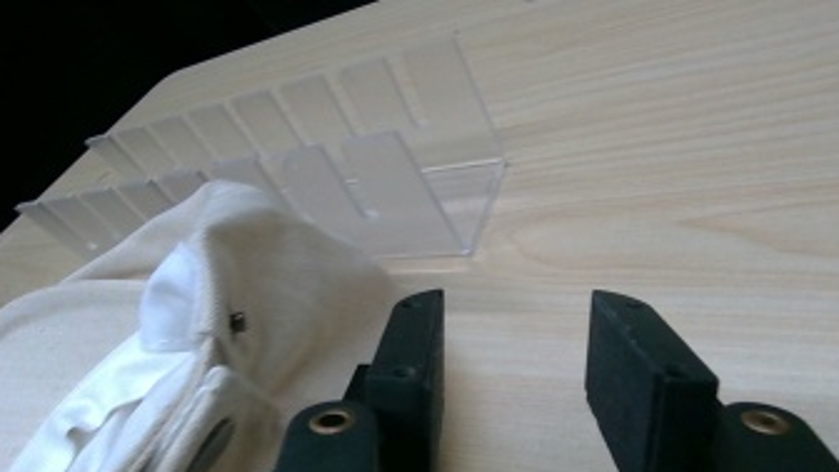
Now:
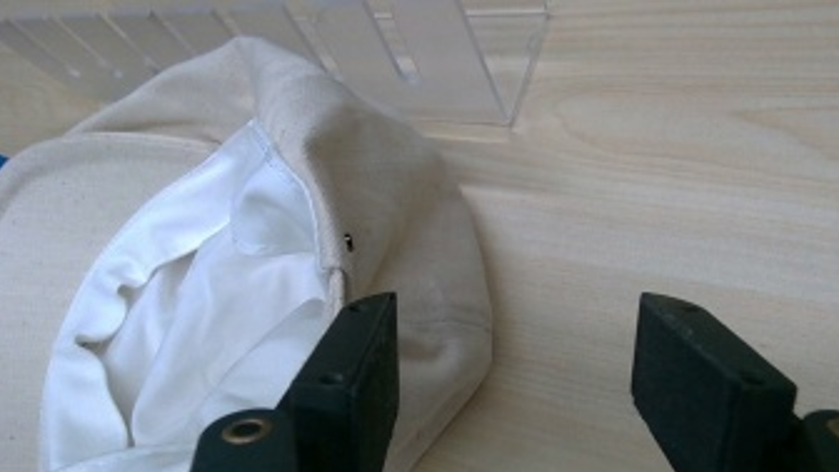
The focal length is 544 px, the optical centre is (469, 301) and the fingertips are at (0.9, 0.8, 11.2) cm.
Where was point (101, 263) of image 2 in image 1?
[60, 408]
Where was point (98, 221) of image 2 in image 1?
[69, 366]
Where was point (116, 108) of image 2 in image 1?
[103, 258]
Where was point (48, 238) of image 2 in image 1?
[16, 384]
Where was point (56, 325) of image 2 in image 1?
out of view
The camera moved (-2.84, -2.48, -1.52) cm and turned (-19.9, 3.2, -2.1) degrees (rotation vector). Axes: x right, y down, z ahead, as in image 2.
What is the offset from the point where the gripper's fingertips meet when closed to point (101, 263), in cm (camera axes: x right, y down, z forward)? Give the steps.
In image 1: (60, 408)
Lens distortion: small
Without the rotation = (60, 408) rotated by (19.9, -3.2, 2.1) degrees = (11, 201)
Shift in x = 11 - 101 = -90 px
Pixels from centre = 11 - 469 = -458 px
Depth = (focal length * move right - pixels from centre * move ahead) / shift = (544 * (-2.84) - (-458) * (-1.52)) / (-90) = (-1544.96 - 696.16) / (-90) = -2241.12 / (-90) = 24.9 cm
Right of the camera: about -17.1 cm
Down from the camera: about -1.7 cm
From the fingertips = (right, down, depth) - fingertips = (-17.1, -1.7, 24.9) - (0.9, 0.8, 11.2) = (-18.0, -2.5, 13.7) cm
Between the fingers? no
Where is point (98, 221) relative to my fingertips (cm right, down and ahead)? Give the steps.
In image 1: (69, 366)
Lens distortion: small
Without the rotation = (69, 366) rotated by (19.9, -3.2, 2.1) degrees = (11, 157)
Shift in x = 11 - 98 = -87 px
Pixels from centre = 11 - 469 = -458 px
Depth = (focal length * move right - pixels from centre * move ahead) / shift = (544 * (-2.84) - (-458) * (-1.52)) / (-87) = (-1544.96 - 696.16) / (-87) = -2241.12 / (-87) = 25.8 cm
Right of the camera: about -17.8 cm
Down from the camera: about -3.8 cm
From the fingertips = (right, down, depth) - fingertips = (-17.8, -3.8, 25.8) - (0.9, 0.8, 11.2) = (-18.7, -4.6, 14.6) cm
Between the fingers? no
